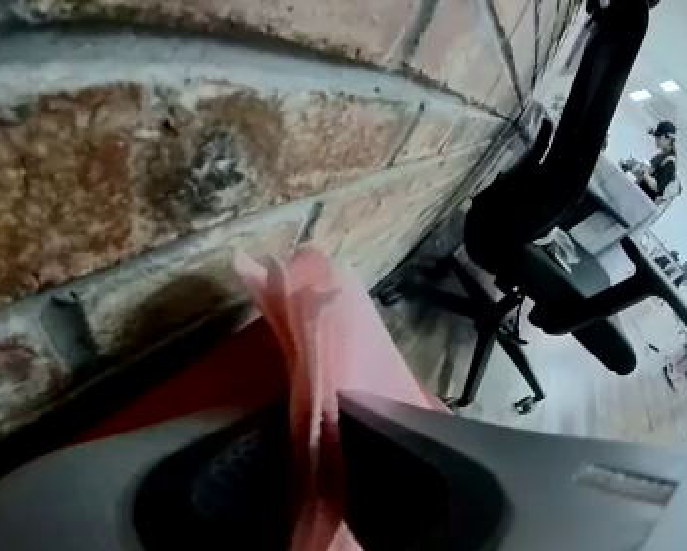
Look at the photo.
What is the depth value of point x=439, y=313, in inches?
Approx. 43.0 in
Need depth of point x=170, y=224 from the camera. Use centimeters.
Approx. 7.4 cm
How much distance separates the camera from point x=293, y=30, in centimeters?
Approx. 5.8 cm
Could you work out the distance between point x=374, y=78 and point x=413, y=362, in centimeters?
Approx. 91.9 cm
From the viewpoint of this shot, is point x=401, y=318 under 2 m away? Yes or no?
Yes
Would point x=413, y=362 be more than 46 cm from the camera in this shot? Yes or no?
Yes
